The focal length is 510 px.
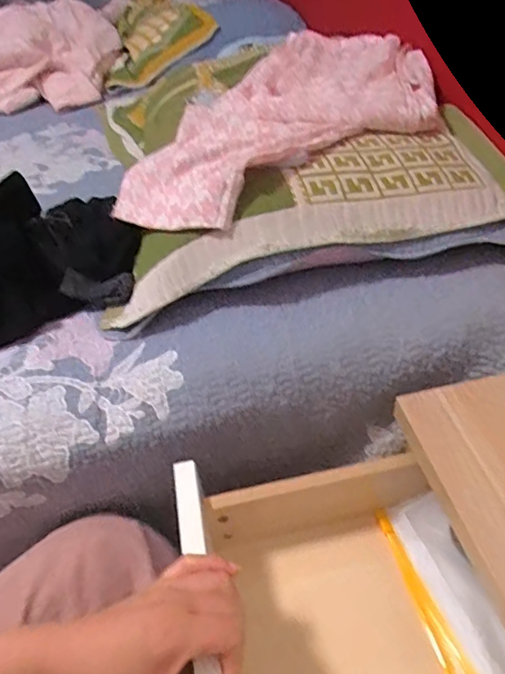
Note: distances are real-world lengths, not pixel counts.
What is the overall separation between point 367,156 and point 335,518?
1.204ft

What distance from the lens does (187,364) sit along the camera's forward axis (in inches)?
19.09

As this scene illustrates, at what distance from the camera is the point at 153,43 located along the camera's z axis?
109.2 cm

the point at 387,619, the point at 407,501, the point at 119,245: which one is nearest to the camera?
the point at 387,619

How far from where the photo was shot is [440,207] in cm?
50.5

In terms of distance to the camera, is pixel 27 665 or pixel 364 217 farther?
pixel 364 217

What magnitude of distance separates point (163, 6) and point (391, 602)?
1.31 metres

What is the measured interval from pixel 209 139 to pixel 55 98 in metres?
0.66

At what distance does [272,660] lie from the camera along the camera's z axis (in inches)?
16.19

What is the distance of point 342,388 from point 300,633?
0.21 meters

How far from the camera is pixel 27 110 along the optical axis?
1.09m

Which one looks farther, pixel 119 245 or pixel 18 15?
pixel 18 15

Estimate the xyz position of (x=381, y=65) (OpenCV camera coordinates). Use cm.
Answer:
(16.5, -34.8, 65.7)

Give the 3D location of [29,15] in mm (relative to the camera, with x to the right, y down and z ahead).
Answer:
(-513, -738, 1174)

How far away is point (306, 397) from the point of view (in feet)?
1.58

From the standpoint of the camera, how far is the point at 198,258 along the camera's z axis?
506mm

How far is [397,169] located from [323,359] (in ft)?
0.70

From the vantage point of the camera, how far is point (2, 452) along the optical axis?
0.46 meters

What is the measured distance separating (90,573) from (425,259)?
16.90 inches

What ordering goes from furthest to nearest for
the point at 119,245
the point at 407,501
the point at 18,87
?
the point at 18,87 → the point at 119,245 → the point at 407,501

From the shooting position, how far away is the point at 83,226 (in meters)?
0.58

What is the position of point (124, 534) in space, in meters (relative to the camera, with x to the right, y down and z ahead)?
(-0.120, 0.186, 0.482)
